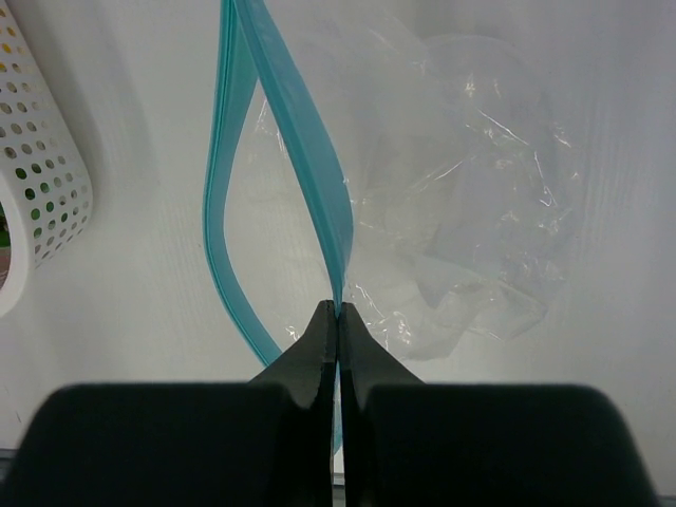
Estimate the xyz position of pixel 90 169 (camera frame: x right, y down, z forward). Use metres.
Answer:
(-0.181, -0.063, 0.294)

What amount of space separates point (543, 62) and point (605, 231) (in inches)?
4.16

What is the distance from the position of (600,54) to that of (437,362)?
8.37 inches

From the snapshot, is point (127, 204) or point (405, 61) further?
point (127, 204)

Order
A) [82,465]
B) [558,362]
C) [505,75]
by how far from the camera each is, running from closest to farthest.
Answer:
[82,465] → [505,75] → [558,362]

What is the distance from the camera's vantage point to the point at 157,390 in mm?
34

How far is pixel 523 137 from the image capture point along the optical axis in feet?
0.776

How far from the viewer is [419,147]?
0.249m

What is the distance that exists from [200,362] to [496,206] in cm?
25.8

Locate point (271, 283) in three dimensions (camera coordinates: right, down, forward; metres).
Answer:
(-0.051, 0.019, 0.301)

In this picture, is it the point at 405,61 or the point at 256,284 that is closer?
the point at 405,61

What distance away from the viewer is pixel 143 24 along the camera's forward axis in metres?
0.251

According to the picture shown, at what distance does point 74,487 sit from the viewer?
0.030m

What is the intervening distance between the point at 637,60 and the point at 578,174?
0.205 ft

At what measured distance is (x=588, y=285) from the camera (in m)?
0.260

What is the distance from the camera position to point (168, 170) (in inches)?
11.15

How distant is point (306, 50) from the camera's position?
0.788 ft

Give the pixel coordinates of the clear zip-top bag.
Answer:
(475, 212)

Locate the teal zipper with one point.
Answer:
(317, 180)
